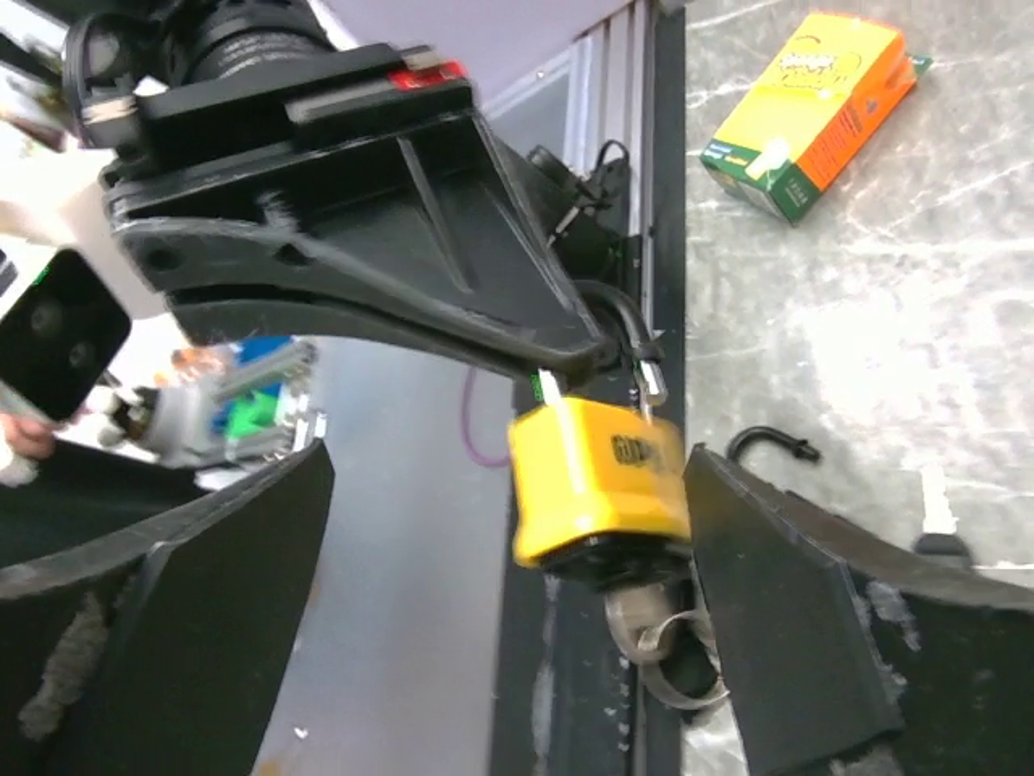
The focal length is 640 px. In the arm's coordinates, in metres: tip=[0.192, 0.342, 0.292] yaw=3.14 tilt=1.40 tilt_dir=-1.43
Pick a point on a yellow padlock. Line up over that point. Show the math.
Yellow padlock: pixel (598, 468)
Going straight down, the gripper lands at: (520, 469)
Gap right in the picture ~ 0.020 m
Gap up in the picture ~ -0.003 m
Picture right, in the arm's axes = (cos(yaw), sin(yaw)) = (cos(3.14), sin(3.14)) = (-1.000, 0.002)
Picture up, in the arm's axes = (-sin(yaw), cos(yaw)) = (-0.002, -1.000)
Move = gap right * picture right + gap up * picture up = 0.020 * (-1.000, 0.002) + (-0.003) * (-0.002, -1.000) = (-0.020, 0.003) m
Goal = tip + move = (0.192, 0.342) + (-0.020, 0.003) = (0.172, 0.345) m
Distance to move = sqrt((-0.020)**2 + 0.003**2) = 0.02022 m
Lined up before moving (within 0.02 m)? 0.02022 >= 0.02, so no
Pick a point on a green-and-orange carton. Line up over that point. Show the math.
Green-and-orange carton: pixel (842, 73)
Going straight down, the gripper lands at: (520, 469)
Gap right in the picture ~ 0.076 m
Gap up in the picture ~ 0.302 m
Picture right, in the arm's axes = (cos(yaw), sin(yaw)) = (cos(3.14), sin(3.14)) = (-1.000, 0.002)
Picture up, in the arm's axes = (-sin(yaw), cos(yaw)) = (-0.002, -1.000)
Move = gap right * picture right + gap up * picture up = 0.076 * (-1.000, 0.002) + 0.302 * (-0.002, -1.000) = (-0.077, -0.302) m
Goal = tip + move = (0.192, 0.342) + (-0.077, -0.302) = (0.115, 0.040) m
Distance to move = sqrt((-0.077)**2 + (-0.302)**2) = 0.312 m
Lined up before moving (within 0.02 m)? 0.312 >= 0.02, so no
